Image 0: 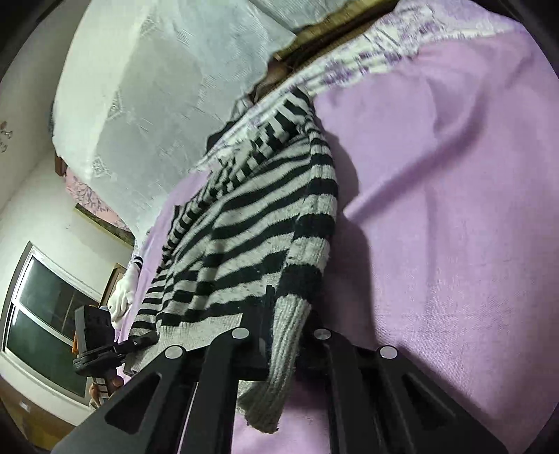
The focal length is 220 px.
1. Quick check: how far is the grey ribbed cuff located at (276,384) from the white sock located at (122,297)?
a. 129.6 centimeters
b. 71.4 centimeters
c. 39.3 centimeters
b.
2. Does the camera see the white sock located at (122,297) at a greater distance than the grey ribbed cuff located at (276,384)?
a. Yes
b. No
a.
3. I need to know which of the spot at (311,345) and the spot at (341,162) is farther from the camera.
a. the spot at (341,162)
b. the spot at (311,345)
a.
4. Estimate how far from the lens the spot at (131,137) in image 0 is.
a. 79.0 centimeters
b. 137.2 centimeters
a.
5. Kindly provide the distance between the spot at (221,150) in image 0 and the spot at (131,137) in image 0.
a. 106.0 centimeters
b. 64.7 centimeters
b.
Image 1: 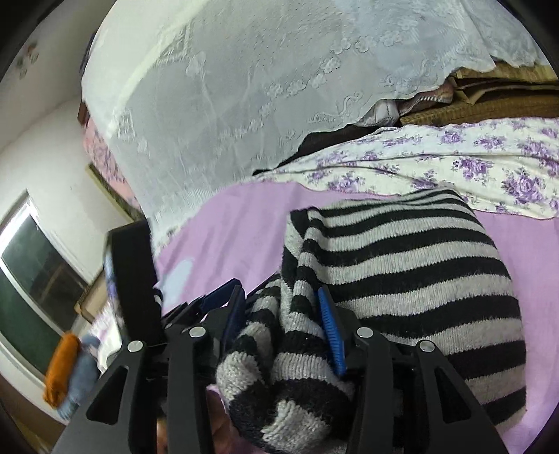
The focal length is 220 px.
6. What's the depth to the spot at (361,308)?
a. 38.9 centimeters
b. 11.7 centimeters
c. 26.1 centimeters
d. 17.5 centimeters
b.
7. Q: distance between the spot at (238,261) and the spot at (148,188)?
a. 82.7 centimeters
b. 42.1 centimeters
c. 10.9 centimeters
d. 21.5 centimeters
a.
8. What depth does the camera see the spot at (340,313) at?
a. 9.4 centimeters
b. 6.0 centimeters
a.
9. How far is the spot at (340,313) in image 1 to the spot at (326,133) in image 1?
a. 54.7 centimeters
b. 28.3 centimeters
a.
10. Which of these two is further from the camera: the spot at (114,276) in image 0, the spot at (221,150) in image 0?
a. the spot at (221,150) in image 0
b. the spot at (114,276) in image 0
b.
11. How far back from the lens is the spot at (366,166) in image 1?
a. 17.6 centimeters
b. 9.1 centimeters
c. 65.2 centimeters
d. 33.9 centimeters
d.
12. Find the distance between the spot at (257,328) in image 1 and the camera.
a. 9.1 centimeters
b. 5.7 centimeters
a.
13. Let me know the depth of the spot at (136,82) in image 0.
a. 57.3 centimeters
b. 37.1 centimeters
a.
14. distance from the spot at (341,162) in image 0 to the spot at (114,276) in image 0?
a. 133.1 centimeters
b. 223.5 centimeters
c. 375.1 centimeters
b.
